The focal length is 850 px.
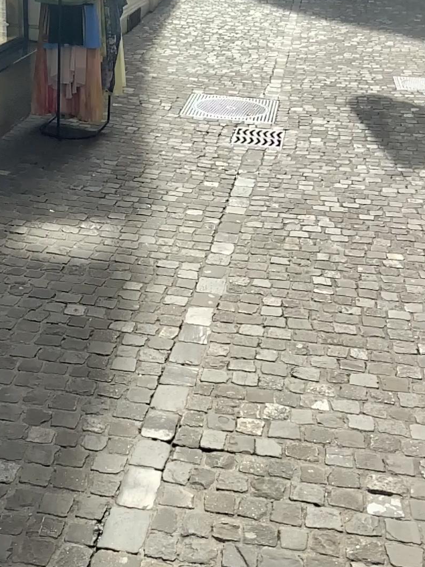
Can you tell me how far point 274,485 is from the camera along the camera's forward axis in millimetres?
2517

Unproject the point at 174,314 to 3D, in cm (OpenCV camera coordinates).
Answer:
(-16, 13, 357)

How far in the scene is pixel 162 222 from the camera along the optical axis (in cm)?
460

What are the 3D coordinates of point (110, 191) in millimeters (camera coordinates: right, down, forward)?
(-601, -547, 4970)

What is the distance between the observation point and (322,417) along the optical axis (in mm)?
2887

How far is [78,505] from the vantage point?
7.78ft

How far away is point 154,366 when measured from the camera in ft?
10.3

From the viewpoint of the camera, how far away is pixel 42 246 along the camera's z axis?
164 inches

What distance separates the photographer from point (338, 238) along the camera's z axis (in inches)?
179

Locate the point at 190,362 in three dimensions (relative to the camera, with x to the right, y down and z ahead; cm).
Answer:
(-8, 30, 320)

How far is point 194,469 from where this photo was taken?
256 centimetres

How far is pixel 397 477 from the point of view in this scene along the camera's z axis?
2.60 meters
